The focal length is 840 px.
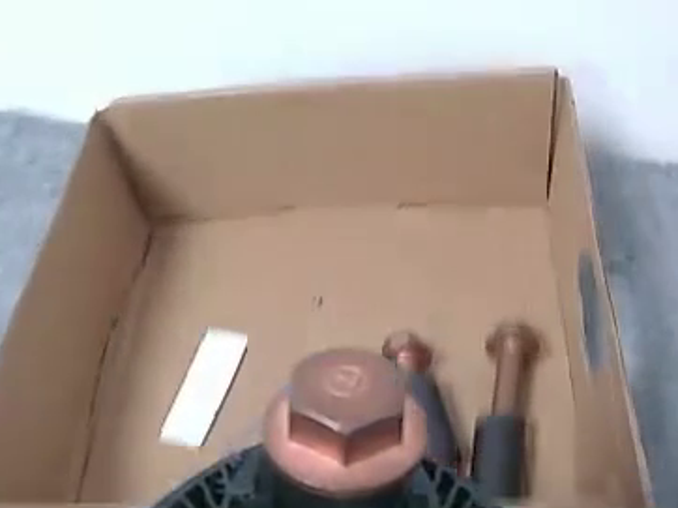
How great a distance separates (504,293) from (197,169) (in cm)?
14.6

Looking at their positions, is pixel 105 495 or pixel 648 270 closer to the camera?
pixel 105 495

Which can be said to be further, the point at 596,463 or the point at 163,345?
the point at 163,345

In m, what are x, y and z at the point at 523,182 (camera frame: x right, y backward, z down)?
(0.081, -0.370, -0.031)

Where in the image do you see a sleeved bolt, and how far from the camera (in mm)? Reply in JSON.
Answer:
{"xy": [343, 424], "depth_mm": 108}

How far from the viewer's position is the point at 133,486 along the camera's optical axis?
30.8 cm

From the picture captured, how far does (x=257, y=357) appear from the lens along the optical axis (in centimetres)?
34.1

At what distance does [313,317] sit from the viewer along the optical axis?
1.155 feet

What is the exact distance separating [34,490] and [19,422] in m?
0.023

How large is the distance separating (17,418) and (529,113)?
22.3cm

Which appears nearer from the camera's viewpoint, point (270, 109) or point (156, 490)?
point (156, 490)

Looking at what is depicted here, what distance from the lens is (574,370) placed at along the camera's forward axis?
0.313 metres

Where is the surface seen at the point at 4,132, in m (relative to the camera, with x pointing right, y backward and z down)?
(-0.176, -0.467, -0.064)

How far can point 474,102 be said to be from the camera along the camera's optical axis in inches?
13.60

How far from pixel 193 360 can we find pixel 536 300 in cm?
14.2

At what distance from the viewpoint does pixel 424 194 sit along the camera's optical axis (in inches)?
15.02

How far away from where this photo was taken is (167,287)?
0.373 metres

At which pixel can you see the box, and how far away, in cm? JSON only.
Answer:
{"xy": [330, 158], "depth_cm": 37.3}

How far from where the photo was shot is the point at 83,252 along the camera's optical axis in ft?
1.093
